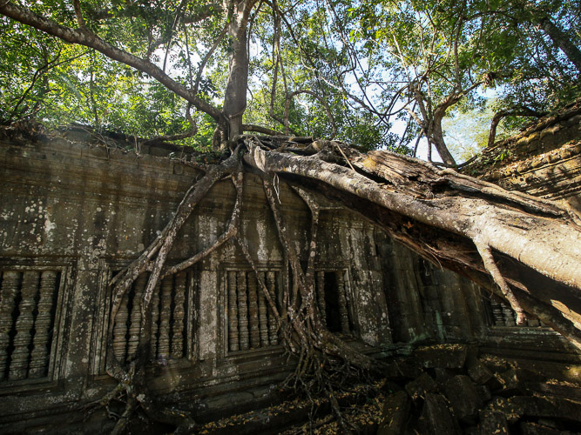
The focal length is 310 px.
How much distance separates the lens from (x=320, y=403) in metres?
3.45

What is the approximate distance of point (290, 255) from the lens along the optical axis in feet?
13.9

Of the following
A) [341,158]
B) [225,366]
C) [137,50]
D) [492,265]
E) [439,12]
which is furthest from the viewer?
[439,12]

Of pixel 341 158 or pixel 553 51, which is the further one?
pixel 553 51

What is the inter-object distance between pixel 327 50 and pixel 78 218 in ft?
20.2

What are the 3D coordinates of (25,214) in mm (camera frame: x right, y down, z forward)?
(-2625, -30, 3026)

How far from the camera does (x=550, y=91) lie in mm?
6467

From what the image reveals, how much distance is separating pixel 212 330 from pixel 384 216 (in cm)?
248

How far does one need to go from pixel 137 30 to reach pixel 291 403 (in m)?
5.87

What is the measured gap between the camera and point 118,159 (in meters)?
3.42

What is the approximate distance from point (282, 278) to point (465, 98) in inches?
337

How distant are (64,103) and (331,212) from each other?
7.70 meters

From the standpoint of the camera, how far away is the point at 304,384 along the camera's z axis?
3.56 m

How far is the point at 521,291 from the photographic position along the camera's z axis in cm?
165

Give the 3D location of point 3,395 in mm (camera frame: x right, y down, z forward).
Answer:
(-2425, 1507, 2580)

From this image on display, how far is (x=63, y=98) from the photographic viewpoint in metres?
7.70

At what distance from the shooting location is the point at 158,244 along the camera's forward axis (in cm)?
339

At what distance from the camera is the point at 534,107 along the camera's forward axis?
6.39m

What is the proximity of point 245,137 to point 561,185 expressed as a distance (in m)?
4.35

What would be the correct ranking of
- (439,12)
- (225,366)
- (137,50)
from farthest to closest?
(439,12)
(137,50)
(225,366)

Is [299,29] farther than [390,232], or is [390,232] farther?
[299,29]

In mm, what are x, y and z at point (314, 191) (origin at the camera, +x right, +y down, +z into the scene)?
(219, -241, 2911)

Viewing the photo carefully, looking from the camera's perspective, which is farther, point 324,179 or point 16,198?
point 16,198
